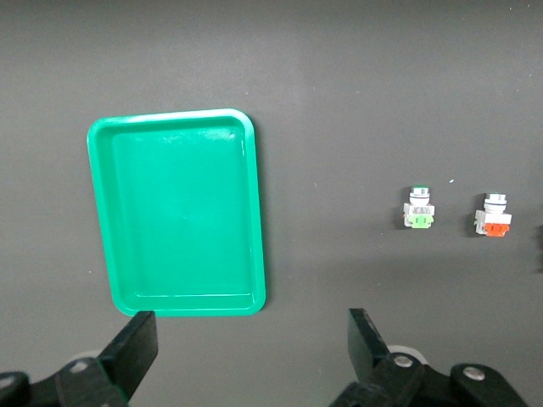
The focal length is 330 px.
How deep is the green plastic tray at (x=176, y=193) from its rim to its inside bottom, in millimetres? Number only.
27
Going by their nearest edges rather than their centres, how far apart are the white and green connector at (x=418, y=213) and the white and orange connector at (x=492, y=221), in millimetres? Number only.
70
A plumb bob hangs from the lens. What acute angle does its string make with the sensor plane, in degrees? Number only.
78
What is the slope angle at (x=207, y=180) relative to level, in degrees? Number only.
0
